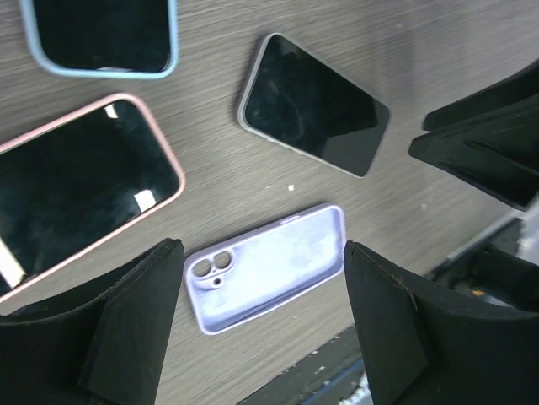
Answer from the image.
[request] how far forward must the claw go to be level with the case near <280, 261>
[reply] 0.068 m.
[request] Left/right offset of the blue phone near <81, 38> with respect to the end effector?
[reply] 0.097 m to the left.
[request] How far is it, along the gripper's heading, from the fingertips to the pink-cased phone near <8, 261>?
[reply] 0.015 m.
[request] Side of the case near <280, 261> with respect to the end effector: left or right?
[reply] Right.
[request] Find the left/right offset of the pink-cased phone near <8, 261> relative to the tips of the gripper.
[reply] 0.148 m to the left.
